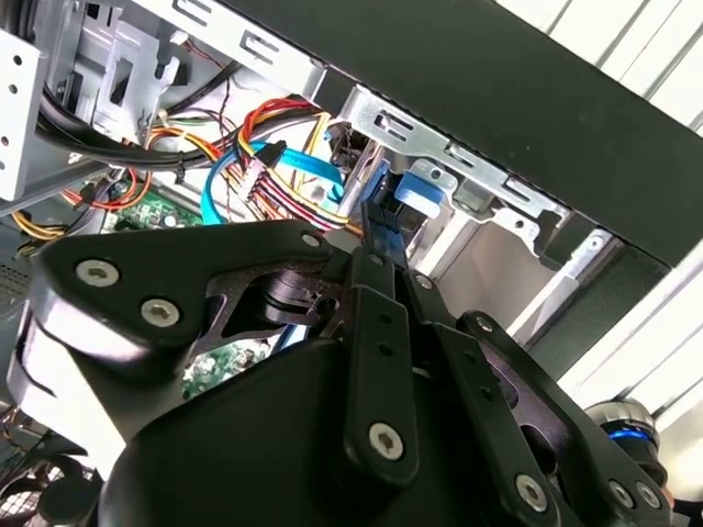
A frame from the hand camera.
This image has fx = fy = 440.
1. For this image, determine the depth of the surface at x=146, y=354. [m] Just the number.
0.065
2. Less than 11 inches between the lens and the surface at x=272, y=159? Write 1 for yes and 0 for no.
1
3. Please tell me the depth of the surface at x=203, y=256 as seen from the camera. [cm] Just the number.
8.7
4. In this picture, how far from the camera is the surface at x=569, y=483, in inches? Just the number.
3.5
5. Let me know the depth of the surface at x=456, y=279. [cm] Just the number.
31.8
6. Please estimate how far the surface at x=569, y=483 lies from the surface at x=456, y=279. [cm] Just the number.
23.4
